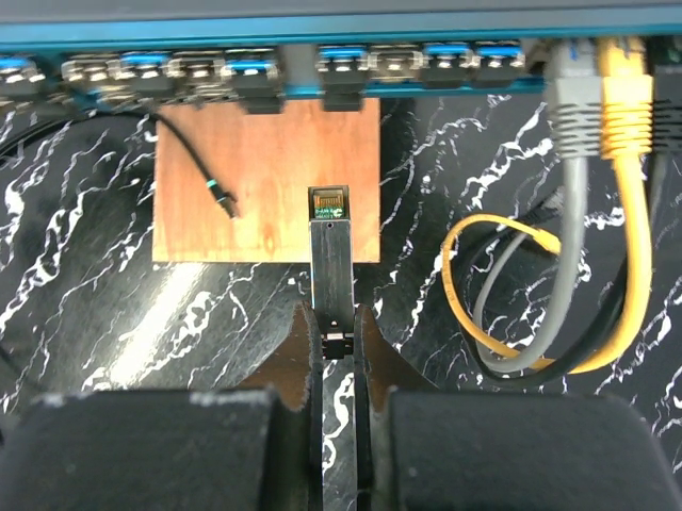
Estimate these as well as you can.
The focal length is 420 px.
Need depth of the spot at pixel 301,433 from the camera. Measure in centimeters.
6.5 centimeters

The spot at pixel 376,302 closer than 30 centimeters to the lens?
no

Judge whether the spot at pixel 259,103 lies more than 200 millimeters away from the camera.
no

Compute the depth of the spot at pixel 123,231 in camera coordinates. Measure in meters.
0.418 meters

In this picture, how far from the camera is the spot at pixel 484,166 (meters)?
0.434 meters

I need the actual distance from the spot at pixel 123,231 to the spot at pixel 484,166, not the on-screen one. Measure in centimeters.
37.5 centimeters

